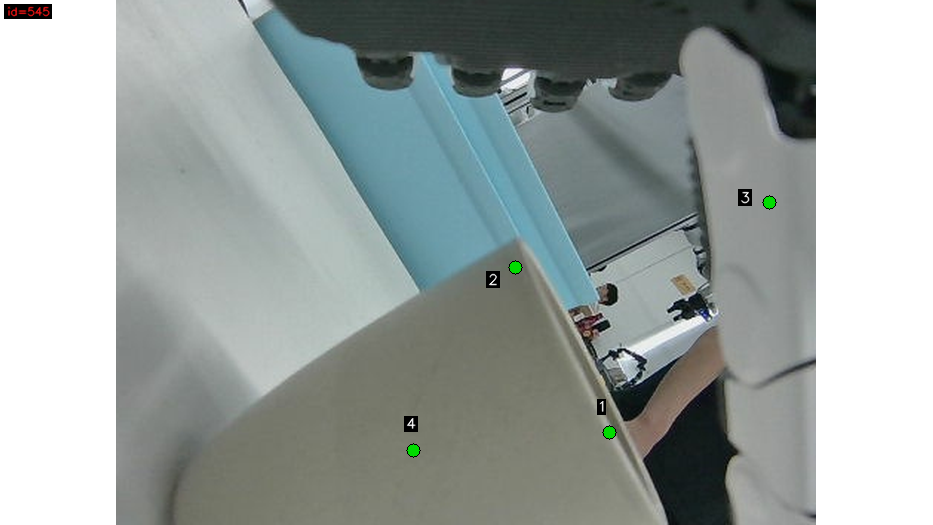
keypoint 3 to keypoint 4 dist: 86 millimetres
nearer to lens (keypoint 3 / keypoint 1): Keypoint 3
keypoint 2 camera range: 147 millimetres
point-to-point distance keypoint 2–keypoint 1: 39 millimetres
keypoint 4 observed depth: 139 millimetres
